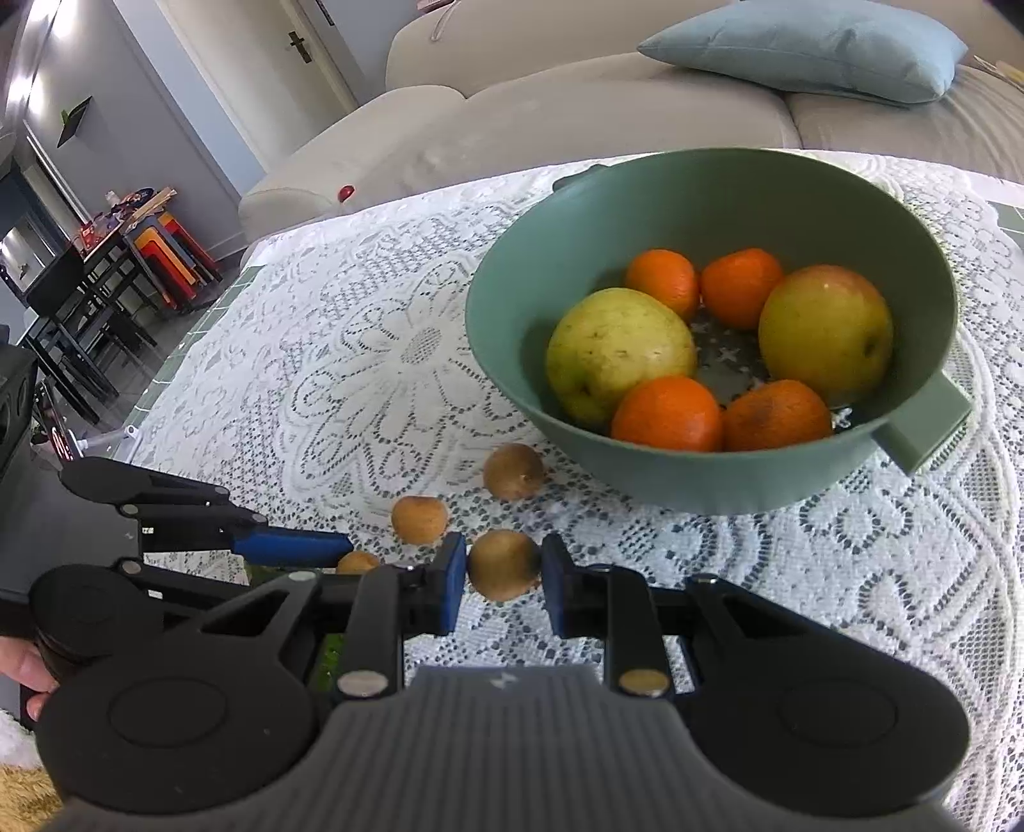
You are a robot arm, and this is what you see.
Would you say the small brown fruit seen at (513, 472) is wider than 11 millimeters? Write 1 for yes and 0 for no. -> 1
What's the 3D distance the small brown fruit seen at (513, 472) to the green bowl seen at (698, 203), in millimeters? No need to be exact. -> roughly 172 millimeters
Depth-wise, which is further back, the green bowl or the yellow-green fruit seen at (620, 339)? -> the green bowl
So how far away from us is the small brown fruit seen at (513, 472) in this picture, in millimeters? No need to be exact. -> roughly 207 millimeters
